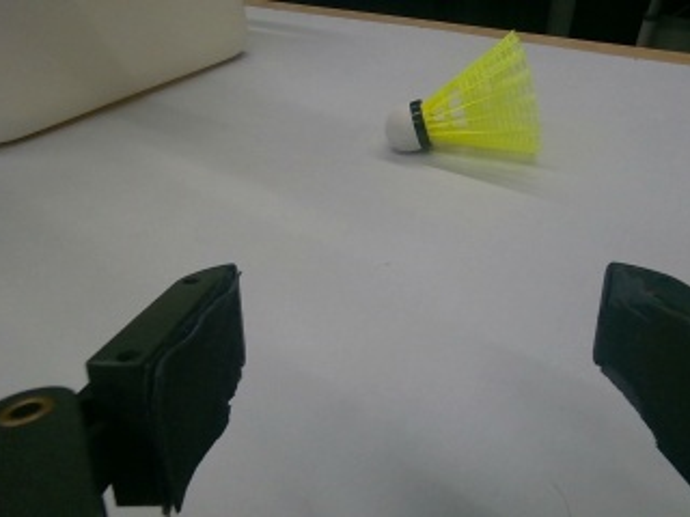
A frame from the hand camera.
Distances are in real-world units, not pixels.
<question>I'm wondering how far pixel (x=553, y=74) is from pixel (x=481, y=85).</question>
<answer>That's roughly 14.9 centimetres.</answer>
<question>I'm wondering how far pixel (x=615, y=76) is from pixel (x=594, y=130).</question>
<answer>That's roughly 9.8 centimetres.</answer>
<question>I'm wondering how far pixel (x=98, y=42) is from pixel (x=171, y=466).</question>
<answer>That's roughly 34.0 centimetres.</answer>
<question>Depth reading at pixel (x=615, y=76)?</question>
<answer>It's about 33.6 centimetres away.</answer>
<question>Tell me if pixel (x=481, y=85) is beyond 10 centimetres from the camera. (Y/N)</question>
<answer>Y</answer>
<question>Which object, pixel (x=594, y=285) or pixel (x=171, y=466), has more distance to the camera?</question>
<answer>Farther: pixel (x=594, y=285)</answer>
